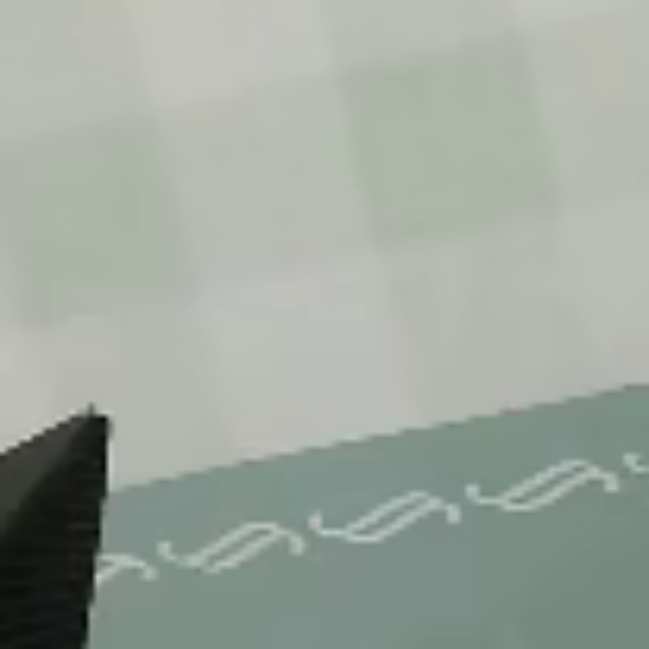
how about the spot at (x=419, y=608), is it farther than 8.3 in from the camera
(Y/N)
Y.
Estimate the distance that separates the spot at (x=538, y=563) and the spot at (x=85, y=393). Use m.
About 0.104 m.
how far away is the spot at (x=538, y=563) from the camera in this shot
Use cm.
About 32.6 cm.
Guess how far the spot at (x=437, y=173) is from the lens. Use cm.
About 30.8 cm.
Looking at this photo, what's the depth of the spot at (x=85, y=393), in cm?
About 33.0 cm.
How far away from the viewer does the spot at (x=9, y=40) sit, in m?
About 0.313 m.
